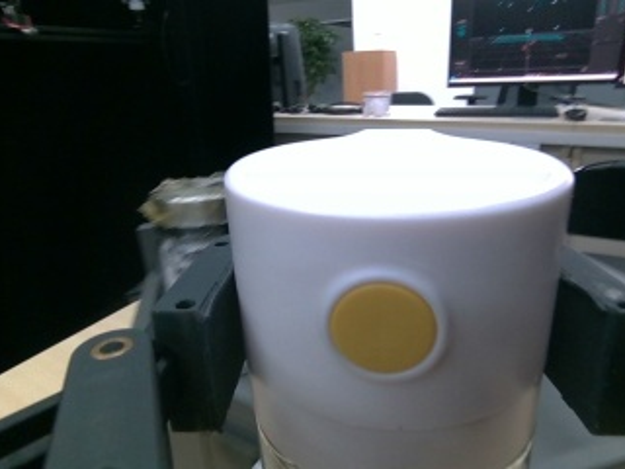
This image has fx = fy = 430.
The distance from the camera to the spot at pixel (331, 75) is 14.4 ft.
As far as I can tell, the spot at pixel (508, 364) is 0.2 ft from the camera.
The distance between the lens and the spot at pixel (22, 141) is 4.3 ft.
In this image, the spot at pixel (63, 233) is behind the spot at pixel (284, 374) by roughly 4.6 ft.
The camera sees the spot at pixel (102, 241) at a depth of 5.2 ft.
In camera coordinates, the spot at pixel (6, 231) has a depth of 4.3 ft.
A string stretched from the spot at pixel (331, 75) to the spot at pixel (22, 141) would measure 11.6 ft.
The 3D distance between the spot at pixel (508, 364) and the spot at pixel (102, 241) comes to 5.6 ft.
